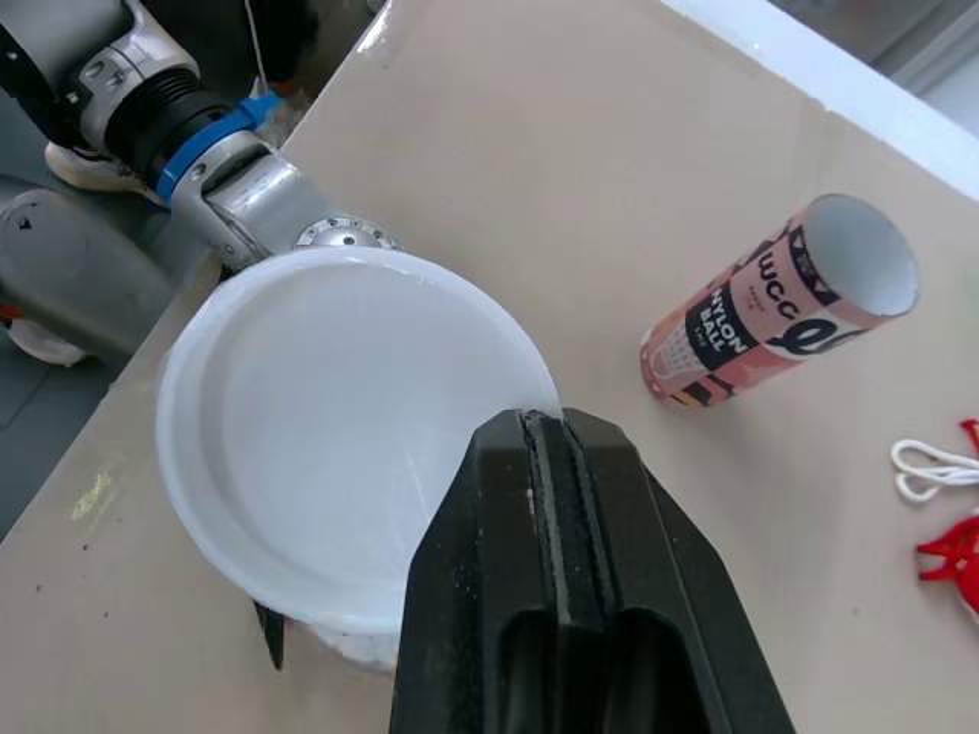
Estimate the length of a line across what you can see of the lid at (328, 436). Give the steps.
Real size ≈ 6.5 cm
Opposite edges: (233, 581), (440, 268)
Size in pixels = sqrt((440 - 233)^2 + (581 - 268)^2) = 375 px
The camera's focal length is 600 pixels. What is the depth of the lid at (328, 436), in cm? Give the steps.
Depth = focal length * real size / size in pixels = 600 * 6.5 / 375 = 10.4 cm
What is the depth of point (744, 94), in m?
0.549
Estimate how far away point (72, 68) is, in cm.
28.4
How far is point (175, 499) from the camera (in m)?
0.099
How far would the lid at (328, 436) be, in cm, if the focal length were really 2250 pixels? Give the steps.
Depth = focal length * real size / size in pixels = 2250 * 6.5 / 375 = 39.0 cm
